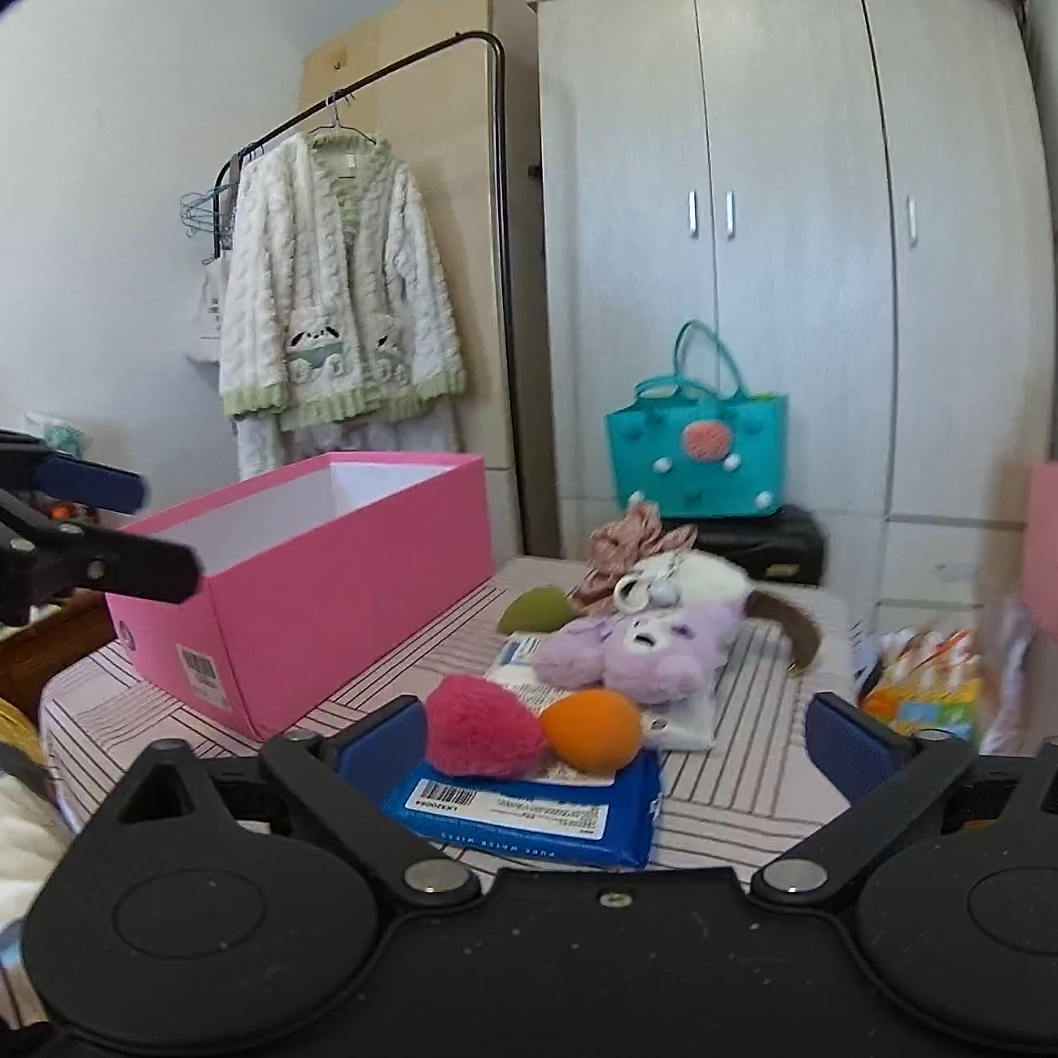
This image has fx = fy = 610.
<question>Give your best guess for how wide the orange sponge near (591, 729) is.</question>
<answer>4.4cm</answer>
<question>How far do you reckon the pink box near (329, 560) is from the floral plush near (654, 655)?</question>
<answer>21.1cm</answer>
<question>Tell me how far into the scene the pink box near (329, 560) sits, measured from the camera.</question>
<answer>35.4cm</answer>
